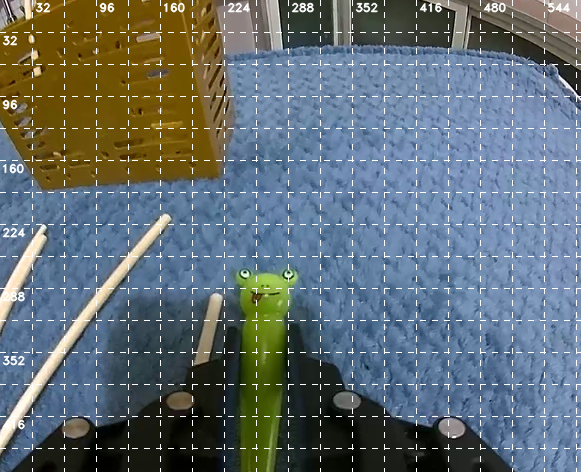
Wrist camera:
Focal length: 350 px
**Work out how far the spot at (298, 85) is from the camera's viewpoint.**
roughly 28 cm

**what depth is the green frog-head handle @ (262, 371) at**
roughly 11 cm

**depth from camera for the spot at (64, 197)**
roughly 21 cm

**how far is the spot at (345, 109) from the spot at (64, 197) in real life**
roughly 22 cm

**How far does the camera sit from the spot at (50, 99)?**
roughly 16 cm

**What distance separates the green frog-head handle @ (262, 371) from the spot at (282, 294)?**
roughly 3 cm

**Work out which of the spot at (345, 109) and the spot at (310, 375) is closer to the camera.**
the spot at (310, 375)

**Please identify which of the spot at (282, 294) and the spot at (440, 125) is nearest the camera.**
the spot at (282, 294)

